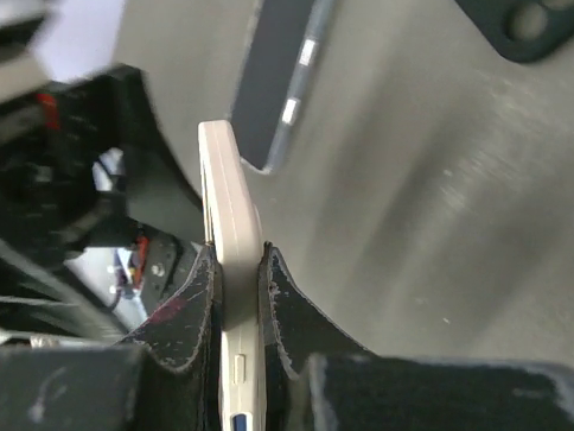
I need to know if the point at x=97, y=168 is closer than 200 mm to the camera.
No
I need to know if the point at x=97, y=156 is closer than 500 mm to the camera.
Yes
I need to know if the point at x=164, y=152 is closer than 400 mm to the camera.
Yes
